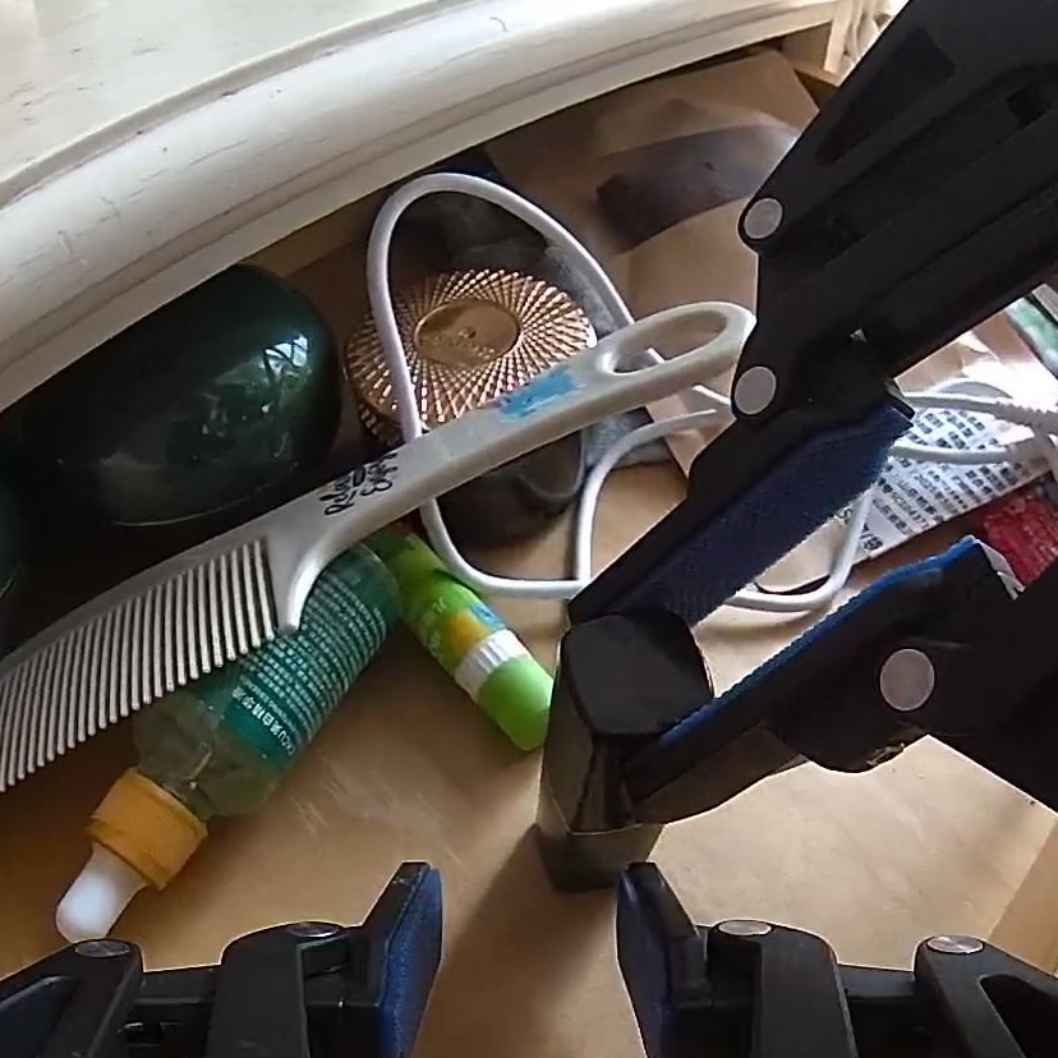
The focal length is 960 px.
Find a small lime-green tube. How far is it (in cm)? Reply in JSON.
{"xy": [472, 639], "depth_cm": 19.9}
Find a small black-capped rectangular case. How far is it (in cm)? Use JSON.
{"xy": [619, 741], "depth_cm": 12.6}
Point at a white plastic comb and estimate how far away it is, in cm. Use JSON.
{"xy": [210, 639], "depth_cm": 17.1}
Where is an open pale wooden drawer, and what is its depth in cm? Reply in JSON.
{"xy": [836, 869], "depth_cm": 18.8}
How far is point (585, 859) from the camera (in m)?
0.17
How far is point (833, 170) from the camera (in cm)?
11.2
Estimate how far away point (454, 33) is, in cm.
14.9
